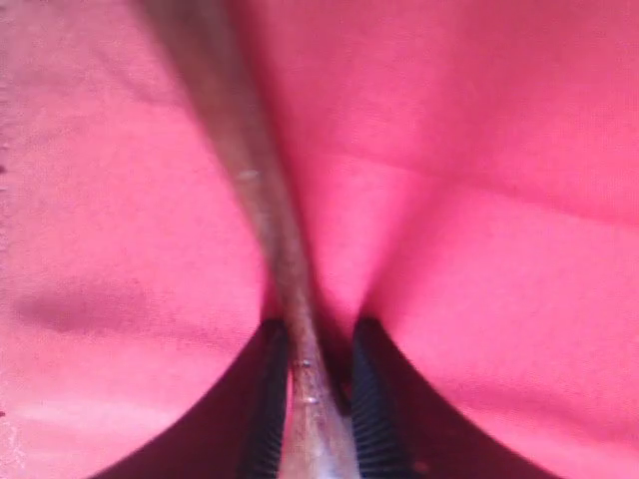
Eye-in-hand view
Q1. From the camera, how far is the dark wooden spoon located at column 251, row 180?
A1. 9.7cm.

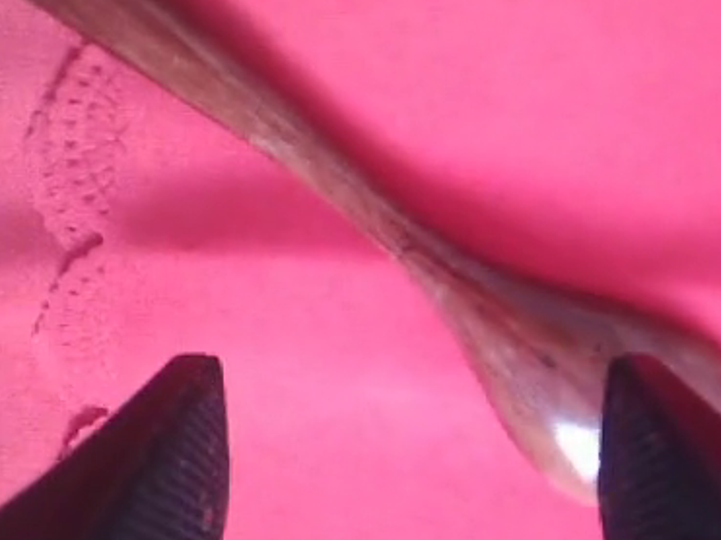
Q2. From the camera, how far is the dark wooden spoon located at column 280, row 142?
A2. 16.0cm.

